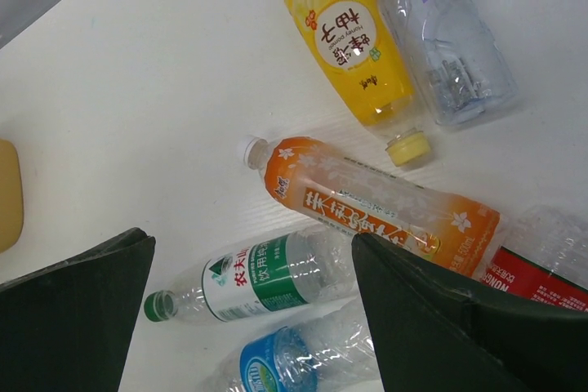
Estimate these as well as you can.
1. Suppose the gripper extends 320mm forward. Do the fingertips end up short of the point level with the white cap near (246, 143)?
No.
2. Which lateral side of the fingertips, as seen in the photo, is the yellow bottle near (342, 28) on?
Right.
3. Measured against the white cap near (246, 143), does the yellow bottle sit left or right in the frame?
Right.
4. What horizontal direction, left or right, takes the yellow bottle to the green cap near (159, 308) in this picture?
Left.
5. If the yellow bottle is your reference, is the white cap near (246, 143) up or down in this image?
Down.
